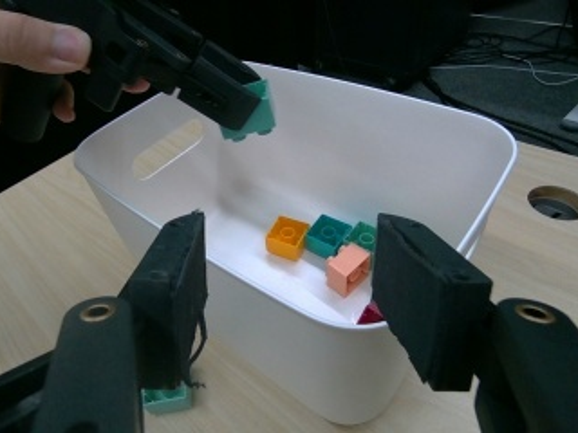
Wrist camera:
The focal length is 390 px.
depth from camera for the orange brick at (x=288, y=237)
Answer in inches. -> 14.3
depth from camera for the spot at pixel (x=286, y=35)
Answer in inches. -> 67.4
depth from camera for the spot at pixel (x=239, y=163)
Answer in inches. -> 16.4
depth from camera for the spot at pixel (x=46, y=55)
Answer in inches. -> 6.2
